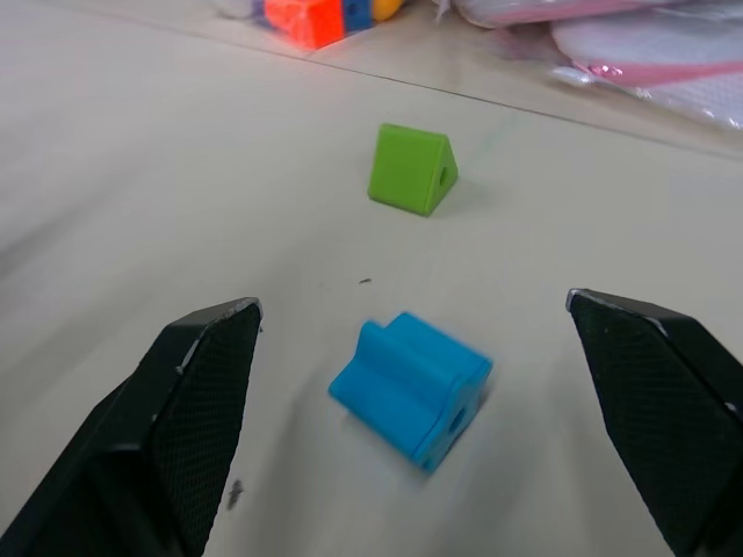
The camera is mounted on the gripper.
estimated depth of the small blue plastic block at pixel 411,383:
11.0 cm
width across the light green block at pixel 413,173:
3.7 cm
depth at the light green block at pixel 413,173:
18.4 cm
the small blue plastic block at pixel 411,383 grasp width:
3.4 cm
